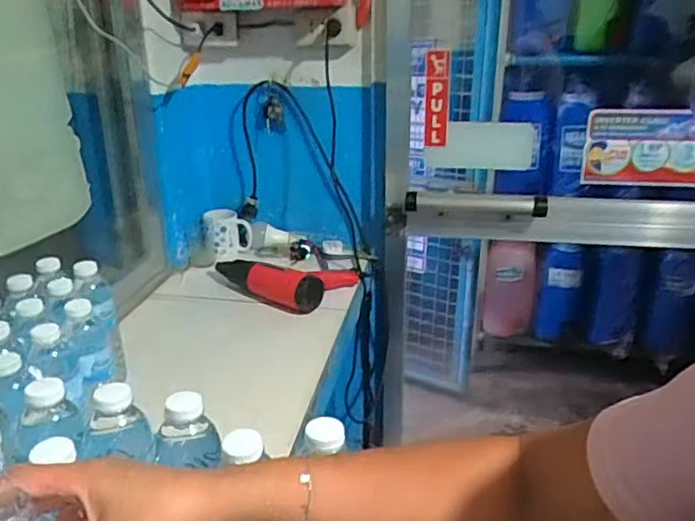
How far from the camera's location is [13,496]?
34.6cm

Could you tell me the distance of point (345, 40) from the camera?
4.081 feet

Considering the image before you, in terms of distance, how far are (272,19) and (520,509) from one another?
3.528 ft

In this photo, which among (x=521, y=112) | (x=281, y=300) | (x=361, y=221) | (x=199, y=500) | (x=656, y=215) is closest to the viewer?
(x=199, y=500)

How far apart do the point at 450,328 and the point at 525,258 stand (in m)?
0.394

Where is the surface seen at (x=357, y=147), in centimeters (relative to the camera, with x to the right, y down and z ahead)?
(2.2, -26.2, 137.5)

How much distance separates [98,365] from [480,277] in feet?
5.756

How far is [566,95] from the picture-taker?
210.3 centimetres

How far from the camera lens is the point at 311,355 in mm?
1191

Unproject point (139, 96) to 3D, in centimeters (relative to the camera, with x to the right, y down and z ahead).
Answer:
(-40.8, -32.3, 116.3)

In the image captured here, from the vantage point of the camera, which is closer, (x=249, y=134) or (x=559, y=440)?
(x=559, y=440)

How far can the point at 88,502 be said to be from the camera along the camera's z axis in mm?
351

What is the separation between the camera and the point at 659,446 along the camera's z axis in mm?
318

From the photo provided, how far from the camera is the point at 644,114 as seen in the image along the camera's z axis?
121.2 centimetres

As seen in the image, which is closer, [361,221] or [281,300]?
[281,300]

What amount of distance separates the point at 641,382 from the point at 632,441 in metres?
2.376

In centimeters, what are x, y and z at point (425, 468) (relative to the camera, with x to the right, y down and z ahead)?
(5.5, 14.6, 41.4)

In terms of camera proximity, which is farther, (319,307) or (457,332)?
(457,332)

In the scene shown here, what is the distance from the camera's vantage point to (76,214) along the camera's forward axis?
96.4cm

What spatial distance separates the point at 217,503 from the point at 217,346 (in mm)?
832

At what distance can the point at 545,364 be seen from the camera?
241.8 cm

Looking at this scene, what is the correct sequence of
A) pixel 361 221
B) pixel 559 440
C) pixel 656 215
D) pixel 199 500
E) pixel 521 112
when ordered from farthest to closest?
pixel 521 112 → pixel 361 221 → pixel 656 215 → pixel 559 440 → pixel 199 500

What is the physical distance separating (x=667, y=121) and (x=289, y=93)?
0.783 meters
